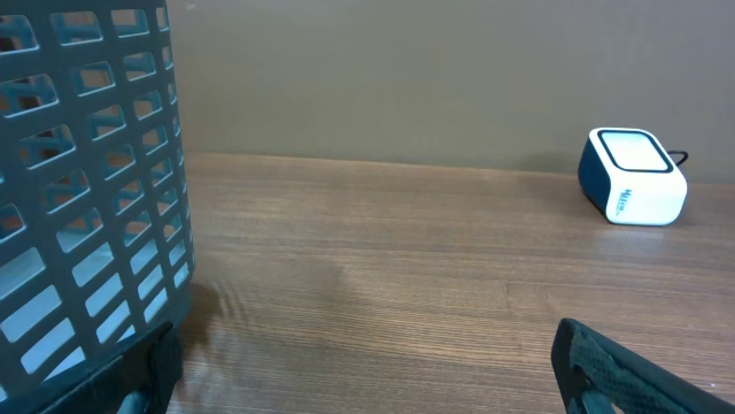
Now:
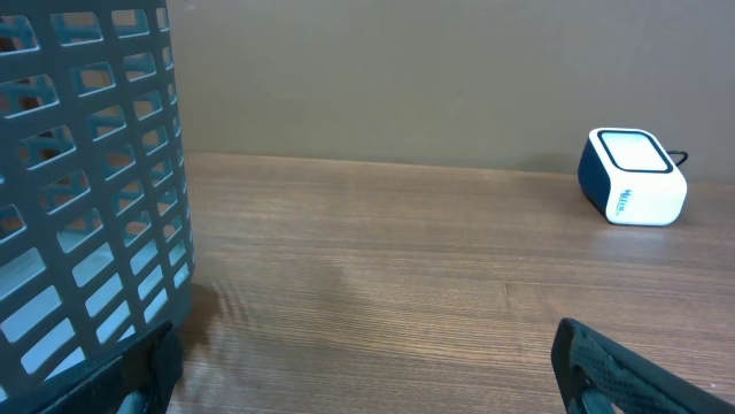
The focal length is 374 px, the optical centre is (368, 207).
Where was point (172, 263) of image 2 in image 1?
[172, 263]
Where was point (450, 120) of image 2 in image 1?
[450, 119]
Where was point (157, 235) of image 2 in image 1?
[157, 234]
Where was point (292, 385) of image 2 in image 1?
[292, 385]
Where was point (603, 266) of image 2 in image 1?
[603, 265]
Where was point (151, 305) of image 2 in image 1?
[150, 305]
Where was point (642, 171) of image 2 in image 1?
[642, 171]
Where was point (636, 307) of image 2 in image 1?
[637, 307]
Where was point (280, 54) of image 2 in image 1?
[280, 54]
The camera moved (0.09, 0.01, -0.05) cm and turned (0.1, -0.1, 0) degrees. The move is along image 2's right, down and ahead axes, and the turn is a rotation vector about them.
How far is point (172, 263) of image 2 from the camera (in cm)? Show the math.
In image 1: (172, 263)
Lens distortion: small
Without the rotation = (172, 263) rotated by (-0.1, 0.1, 0) degrees = (173, 264)
Disparity in x = 173 - 172 = 1 px, too small to triangulate
Depth by eye: about 27.9 cm
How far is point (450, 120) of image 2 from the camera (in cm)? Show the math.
In image 1: (450, 119)
Lens distortion: small
Without the rotation = (450, 119) rotated by (-0.1, 0.1, 0) degrees = (451, 120)
Disparity in x = 451 - 450 = 1 px, too small to triangulate
Depth by eye: about 60.0 cm
